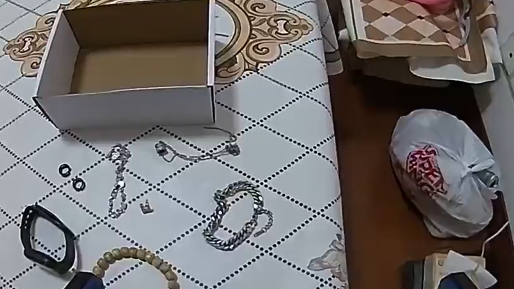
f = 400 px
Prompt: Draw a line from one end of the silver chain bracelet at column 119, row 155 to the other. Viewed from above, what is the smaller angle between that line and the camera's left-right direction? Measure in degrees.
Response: 89

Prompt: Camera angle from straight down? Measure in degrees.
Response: 26

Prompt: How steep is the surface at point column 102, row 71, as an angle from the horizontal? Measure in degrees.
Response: 1

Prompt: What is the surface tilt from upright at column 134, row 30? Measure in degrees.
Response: 4

